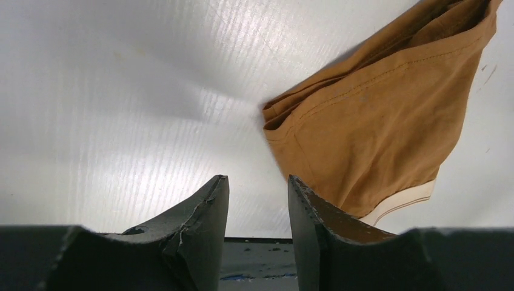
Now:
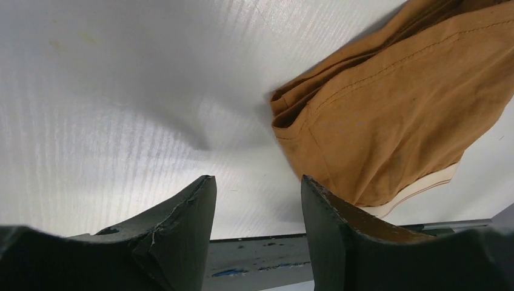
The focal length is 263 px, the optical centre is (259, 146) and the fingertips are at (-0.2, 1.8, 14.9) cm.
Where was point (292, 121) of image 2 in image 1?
[279, 125]
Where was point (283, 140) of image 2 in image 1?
[272, 142]
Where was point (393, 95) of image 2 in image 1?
[363, 111]
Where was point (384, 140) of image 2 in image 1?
[360, 151]
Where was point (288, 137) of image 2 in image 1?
[276, 139]
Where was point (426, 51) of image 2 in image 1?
[384, 76]
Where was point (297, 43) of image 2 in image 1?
[290, 58]
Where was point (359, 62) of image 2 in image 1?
[332, 82]
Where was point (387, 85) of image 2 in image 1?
[356, 102]
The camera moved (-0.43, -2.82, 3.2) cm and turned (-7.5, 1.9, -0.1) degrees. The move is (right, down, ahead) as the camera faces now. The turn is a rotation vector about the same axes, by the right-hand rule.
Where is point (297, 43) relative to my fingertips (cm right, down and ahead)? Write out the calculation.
Match in image 1: (290, 58)
Lens distortion: small
With the camera's turn undone = (290, 58) rotated by (7.5, -1.9, 0.1) degrees = (283, 18)
Parallax in y = 18 − 43 = -25 px
Pixels from centre = 18 − 146 = -128 px
Depth = (focal length × move down − pixels from centre × move ahead) / parallax = (263 × (-2.82) − (-128) × 3.2) / (-25) = (-741.66 − (-409.6)) / (-25) = -332.06 / (-25) = 13.3 cm
Right of the camera = (x − centre x) × depth / focal length = (297 − 259) × 13.3 / 263 = 1.9 cm
Down from the camera = (y − centre y) × depth / focal length = (43 − 146) × 13.3 / 263 = -5.2 cm
Offset = (right, down, depth) − fingertips = (1.9, -5.2, 13.3) − (-0.2, 1.8, 14.9) = (2.1, -7.0, -1.6) cm
If I closed now, would that point be between the fingertips? no
